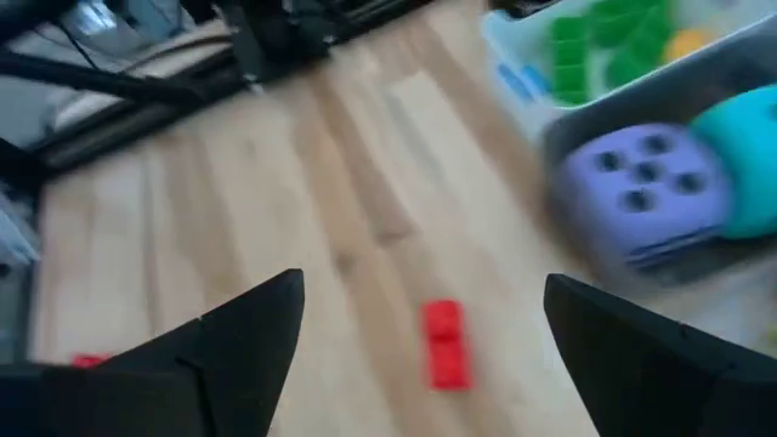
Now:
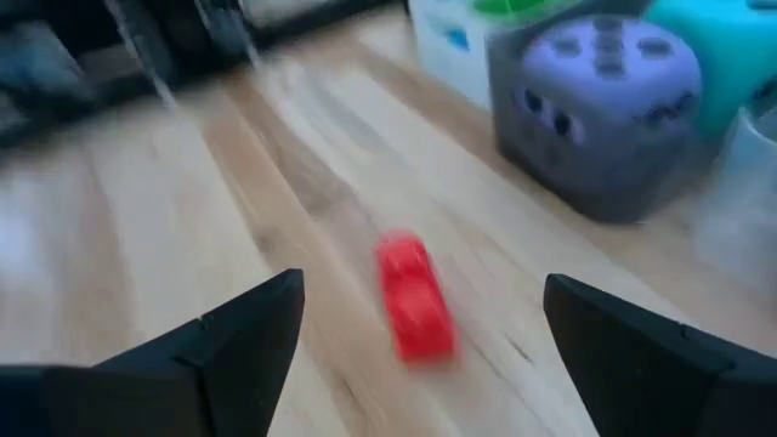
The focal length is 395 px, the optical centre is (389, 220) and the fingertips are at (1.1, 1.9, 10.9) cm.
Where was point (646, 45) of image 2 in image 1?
[680, 178]
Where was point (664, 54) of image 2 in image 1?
[695, 190]
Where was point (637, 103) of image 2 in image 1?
[651, 237]
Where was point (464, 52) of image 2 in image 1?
[524, 101]
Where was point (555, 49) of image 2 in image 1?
[596, 158]
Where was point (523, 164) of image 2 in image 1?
[561, 227]
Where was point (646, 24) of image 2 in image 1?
[687, 146]
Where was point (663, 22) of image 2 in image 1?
[705, 136]
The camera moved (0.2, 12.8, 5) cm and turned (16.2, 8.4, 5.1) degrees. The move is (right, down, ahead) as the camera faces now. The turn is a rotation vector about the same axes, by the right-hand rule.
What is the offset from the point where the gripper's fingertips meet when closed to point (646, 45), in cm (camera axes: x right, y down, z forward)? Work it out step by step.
Match in image 1: (680, 178)
Lens distortion: small
Corrected for the turn = (680, 178) rotated by (-16.2, -8.4, -5.1) degrees = (600, 268)
Disparity in y = 268 - 45 = 223 px
Pixels from centre = 268 - 220 = 48 px
Depth = (focal length * move down - pixels from centre * move ahead) / disparity = (395 * 12.8 - 48 * 5) / 223 = (5056 - 240) / 223 = 4816 / 223 = 21.6 cm
Right of the camera ~ 14.2 cm
Down from the camera ~ -9.7 cm
Offset = (right, down, depth) - fingertips = (14.2, -9.7, 21.6) - (1.1, 1.9, 10.9) = (13.1, -11.6, 10.7) cm
If I closed now, would that point be between the fingertips? no
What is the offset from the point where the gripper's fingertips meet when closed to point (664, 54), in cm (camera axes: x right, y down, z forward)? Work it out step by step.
Match in image 1: (695, 190)
Lens distortion: small
Corrected for the turn = (695, 190) rotated by (-16.2, -8.4, -5.1) degrees = (615, 278)
Disparity in y = 278 - 54 = 224 px
Pixels from centre = 278 - 220 = 58 px
Depth = (focal length * move down - pixels from centre * move ahead) / disparity = (395 * 12.8 - 58 * 5) / 224 = (5056 - 290) / 224 = 4766 / 224 = 21.3 cm
Right of the camera ~ 15.0 cm
Down from the camera ~ -9.1 cm
Offset = (right, down, depth) - fingertips = (15.0, -9.1, 21.3) - (1.1, 1.9, 10.9) = (13.9, -11.0, 10.4) cm
If I closed now, would that point be between the fingertips? no
